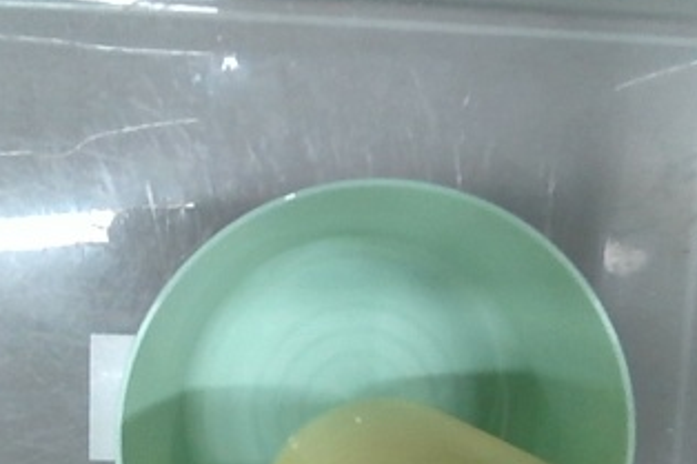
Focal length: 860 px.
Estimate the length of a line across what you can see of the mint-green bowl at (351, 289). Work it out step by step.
True size ≈ 12.1 cm
Edges: (123, 430), (600, 306)
Size in the image = sqrt((600 - 123)^2 + (430 - 306)^2) = 493 px
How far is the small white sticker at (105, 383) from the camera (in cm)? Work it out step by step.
True size ≈ 3.6 cm
Edges: (93, 460), (113, 335)
Size in the image = sqrt((113 - 93)^2 + (460 - 335)^2) = 127 px
Depth = focal length * true size / size in the image = 860 * 3.6 / 127 = 24.4 cm
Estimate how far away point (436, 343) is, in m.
0.244
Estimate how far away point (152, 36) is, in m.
0.230
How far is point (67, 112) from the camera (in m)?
0.231
